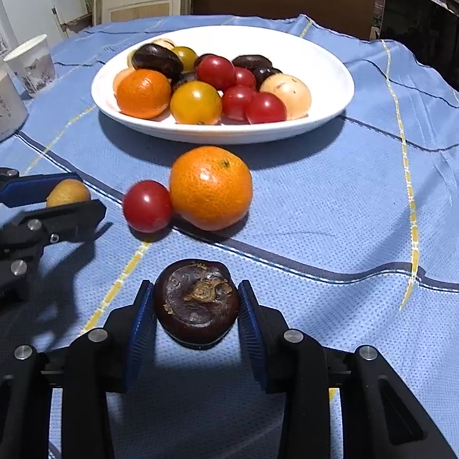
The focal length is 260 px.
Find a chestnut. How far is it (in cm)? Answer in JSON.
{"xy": [196, 298], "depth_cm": 10.9}
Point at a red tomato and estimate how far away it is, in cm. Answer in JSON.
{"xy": [147, 204], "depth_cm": 13.7}
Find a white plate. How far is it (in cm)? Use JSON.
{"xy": [300, 58], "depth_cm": 24.0}
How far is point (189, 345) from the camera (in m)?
0.12
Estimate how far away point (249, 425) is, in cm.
9.3
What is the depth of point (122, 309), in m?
0.09
